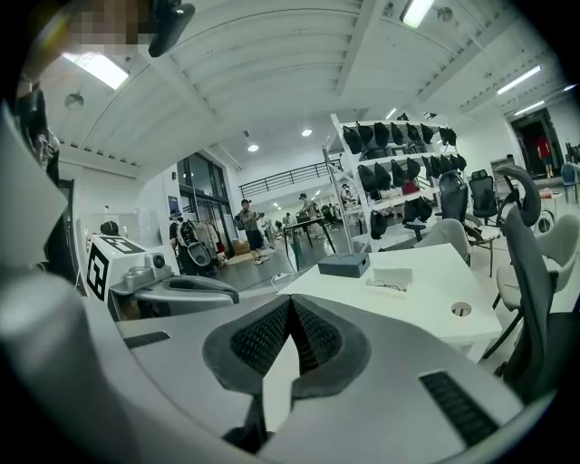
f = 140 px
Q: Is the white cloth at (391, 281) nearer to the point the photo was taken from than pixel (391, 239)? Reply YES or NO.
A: YES.
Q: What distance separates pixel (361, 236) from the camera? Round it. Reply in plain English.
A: Roughly 1.7 metres.
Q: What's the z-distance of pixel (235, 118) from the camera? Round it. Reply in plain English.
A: Depth: 1.7 metres.
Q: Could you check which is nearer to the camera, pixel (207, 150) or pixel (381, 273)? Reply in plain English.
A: Pixel (381, 273) is nearer the lens.
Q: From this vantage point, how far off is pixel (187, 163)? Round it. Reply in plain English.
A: About 3.8 metres from the camera.
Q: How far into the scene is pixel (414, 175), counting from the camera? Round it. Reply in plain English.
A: The depth is 1.1 metres.
